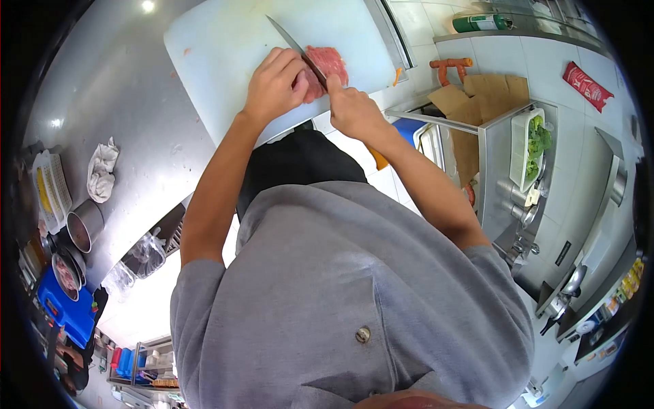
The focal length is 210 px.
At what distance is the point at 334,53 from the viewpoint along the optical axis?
31.3cm

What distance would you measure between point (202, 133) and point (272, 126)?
144mm

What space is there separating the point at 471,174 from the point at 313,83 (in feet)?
4.847

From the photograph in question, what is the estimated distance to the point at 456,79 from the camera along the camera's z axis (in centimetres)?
106.6

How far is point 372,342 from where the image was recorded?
138 millimetres

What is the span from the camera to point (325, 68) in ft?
1.027

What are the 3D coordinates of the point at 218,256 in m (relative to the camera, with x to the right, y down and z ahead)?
(-0.168, 0.069, 0.275)

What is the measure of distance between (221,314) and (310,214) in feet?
0.537

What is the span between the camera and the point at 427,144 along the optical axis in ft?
3.446

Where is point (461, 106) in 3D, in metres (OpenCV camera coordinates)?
(0.842, -0.664, 1.034)

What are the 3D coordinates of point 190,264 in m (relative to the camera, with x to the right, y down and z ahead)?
(-0.181, 0.070, 0.218)

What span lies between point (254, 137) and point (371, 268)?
0.247 metres

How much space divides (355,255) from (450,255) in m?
0.118

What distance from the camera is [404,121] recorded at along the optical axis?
127.6 centimetres

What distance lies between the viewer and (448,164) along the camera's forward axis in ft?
3.861

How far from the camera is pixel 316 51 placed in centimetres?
29.5

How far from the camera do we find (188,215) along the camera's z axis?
0.246 metres
